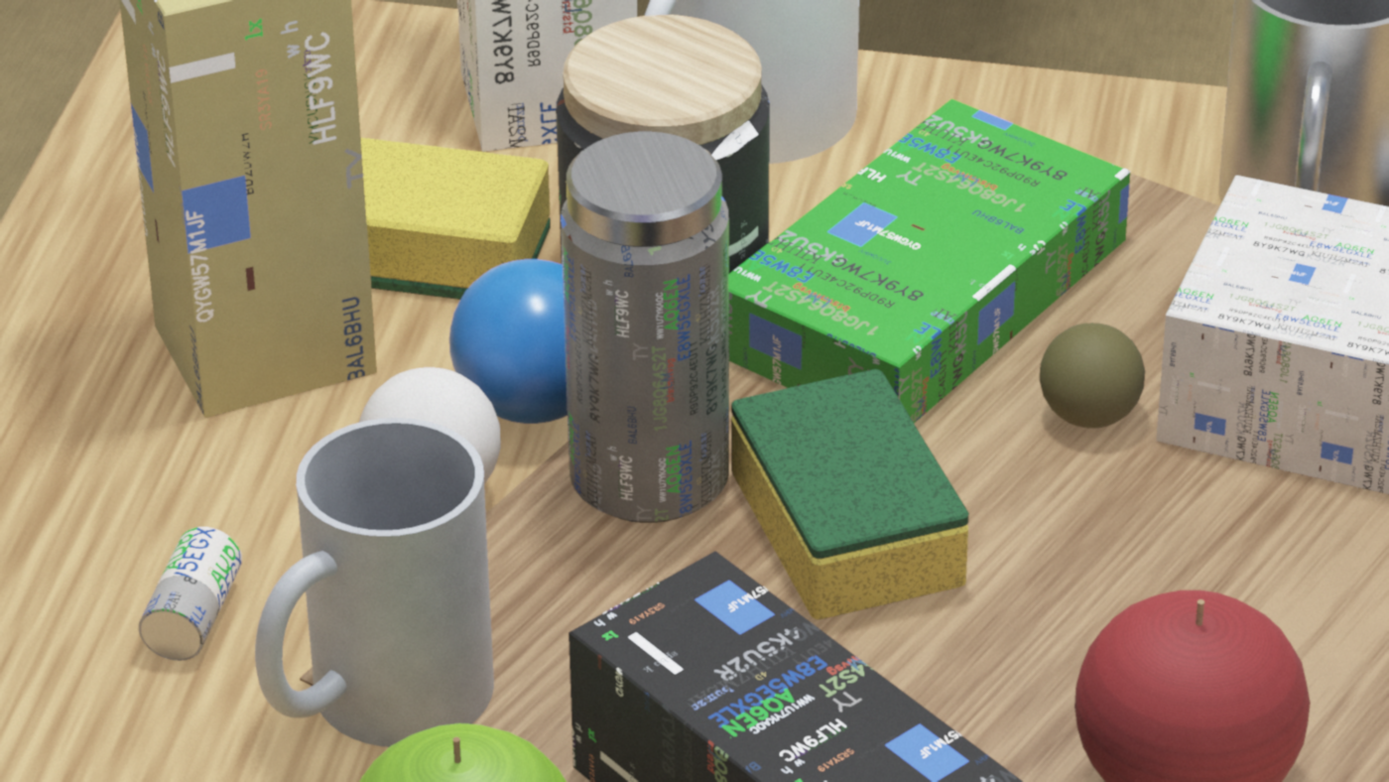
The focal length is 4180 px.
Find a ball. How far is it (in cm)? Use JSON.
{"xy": [514, 340], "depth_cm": 166.3}
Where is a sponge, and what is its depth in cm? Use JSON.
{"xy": [848, 494], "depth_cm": 161.1}
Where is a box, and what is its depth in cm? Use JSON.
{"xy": [928, 258], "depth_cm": 173.1}
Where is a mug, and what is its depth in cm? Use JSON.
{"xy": [387, 586], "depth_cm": 150.7}
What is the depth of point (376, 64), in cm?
192.0
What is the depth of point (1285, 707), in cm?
148.3
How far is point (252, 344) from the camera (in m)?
1.701
